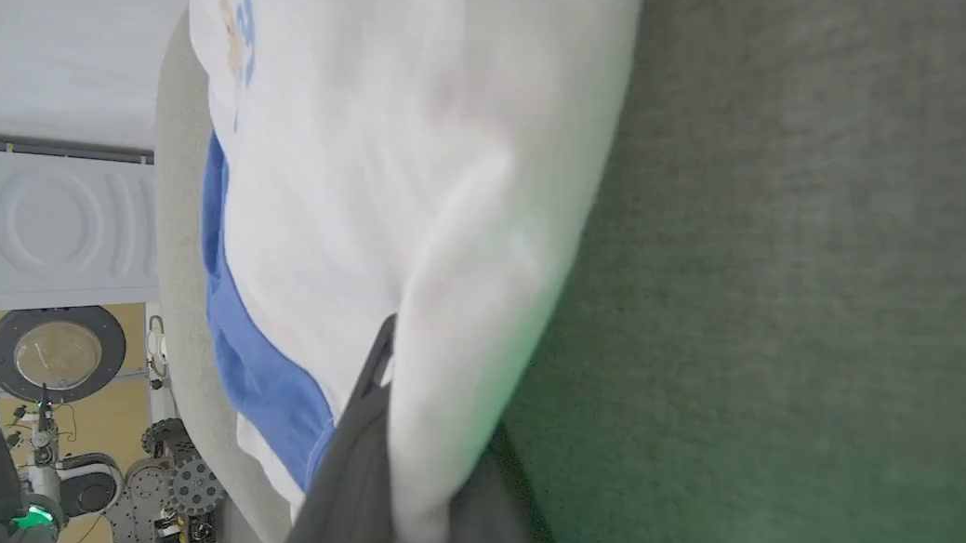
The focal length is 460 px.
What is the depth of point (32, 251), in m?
1.112
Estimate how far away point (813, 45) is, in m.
0.076
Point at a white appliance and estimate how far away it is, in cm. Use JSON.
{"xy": [18, 223], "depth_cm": 108.4}
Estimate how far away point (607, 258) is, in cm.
10.5
